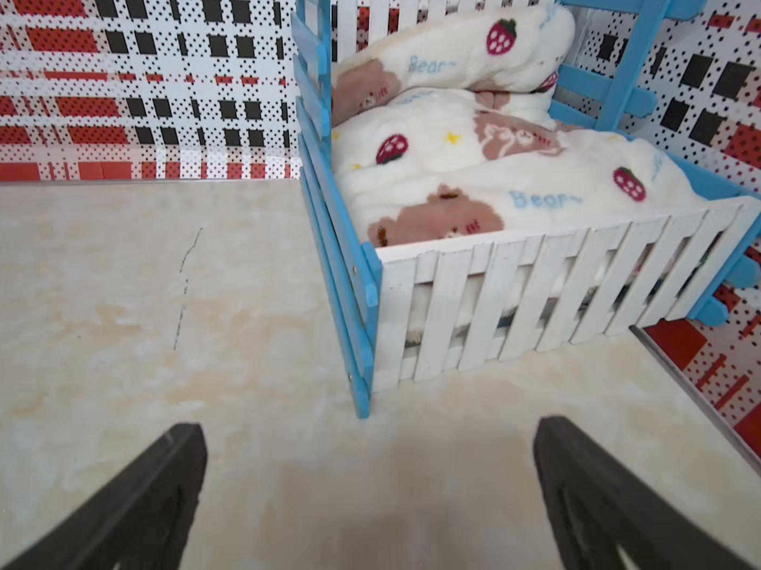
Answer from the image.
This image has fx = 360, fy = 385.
Right now, the toy cot at pixel [543, 288] is 16.8 centimetres from the gripper tips.
